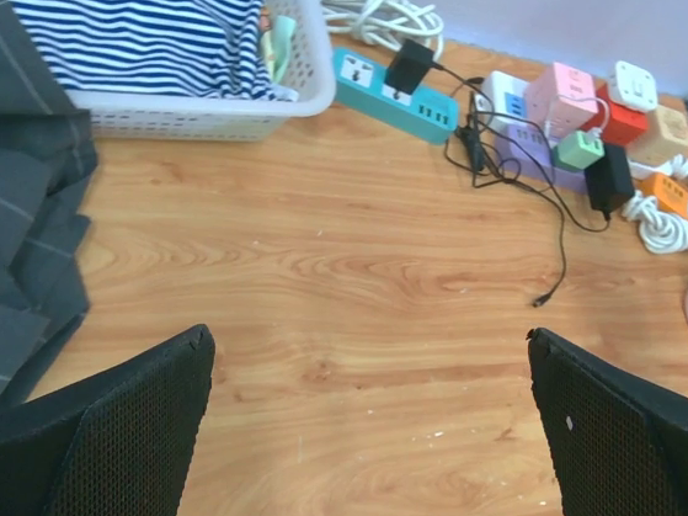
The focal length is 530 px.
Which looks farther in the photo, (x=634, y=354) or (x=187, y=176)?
(x=634, y=354)

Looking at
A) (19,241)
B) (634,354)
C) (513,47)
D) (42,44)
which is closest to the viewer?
(19,241)

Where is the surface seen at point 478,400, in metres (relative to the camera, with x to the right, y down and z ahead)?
(0.132, 0.140, 0.514)

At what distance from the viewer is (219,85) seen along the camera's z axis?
48.6 centimetres

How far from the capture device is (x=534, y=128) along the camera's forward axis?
644 millimetres

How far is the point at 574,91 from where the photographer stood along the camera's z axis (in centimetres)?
61.0

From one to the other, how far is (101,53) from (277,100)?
0.15 meters

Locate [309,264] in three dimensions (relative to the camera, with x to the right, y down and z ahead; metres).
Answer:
(-0.032, 0.006, 0.506)

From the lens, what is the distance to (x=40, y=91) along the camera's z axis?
0.35m

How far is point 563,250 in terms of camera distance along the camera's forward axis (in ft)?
2.07

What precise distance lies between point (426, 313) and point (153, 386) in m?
0.44

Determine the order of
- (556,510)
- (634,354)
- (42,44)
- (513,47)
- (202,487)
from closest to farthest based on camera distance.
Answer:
(202,487) < (42,44) < (556,510) < (634,354) < (513,47)

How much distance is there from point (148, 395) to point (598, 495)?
0.09 metres

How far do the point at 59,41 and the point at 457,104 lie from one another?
0.43m

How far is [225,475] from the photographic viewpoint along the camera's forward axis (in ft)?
1.35

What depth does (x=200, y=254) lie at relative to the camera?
47.1 cm

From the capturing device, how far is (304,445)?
0.44 m

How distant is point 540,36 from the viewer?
0.73 meters

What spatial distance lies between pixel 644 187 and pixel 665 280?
0.431 ft

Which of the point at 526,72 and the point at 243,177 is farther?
the point at 526,72

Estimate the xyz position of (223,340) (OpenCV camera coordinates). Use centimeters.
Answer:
(-10.1, 6.9, 45.0)

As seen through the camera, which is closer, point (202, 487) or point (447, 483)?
point (202, 487)

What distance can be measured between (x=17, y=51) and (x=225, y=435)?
0.30 metres
